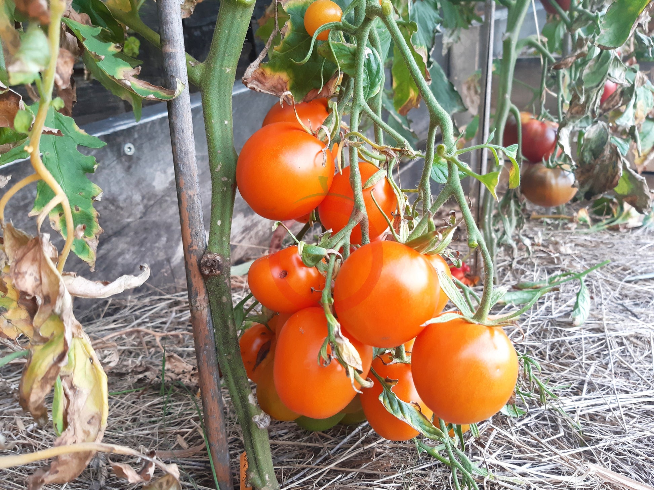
what is distance of the curled dry leaf at 103,286 to the camera
(Unit: cm) Reply in plain English. Maybe 39.1cm.
What is the distance between the camera and the green leaf at 117,68 in cm? Reply in plain English. Roughly 43.8cm.
Give me the depth of pixel 428,297. (Unit: cm) Reply in plain English. Roughly 40.5cm.
